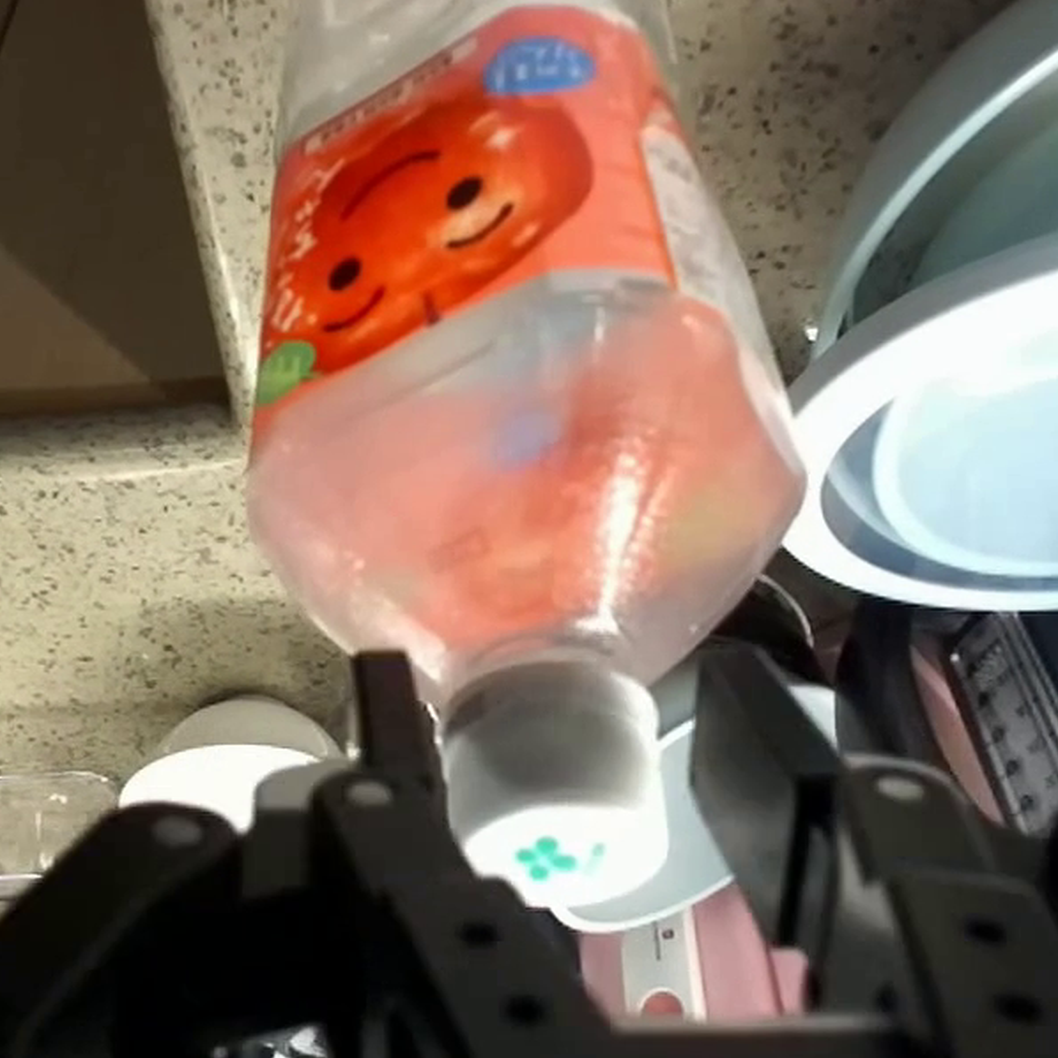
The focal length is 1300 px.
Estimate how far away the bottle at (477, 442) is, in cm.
21.1
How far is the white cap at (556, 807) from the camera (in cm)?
19.2
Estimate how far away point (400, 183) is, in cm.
23.3
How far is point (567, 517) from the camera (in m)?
0.194
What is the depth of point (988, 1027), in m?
0.088
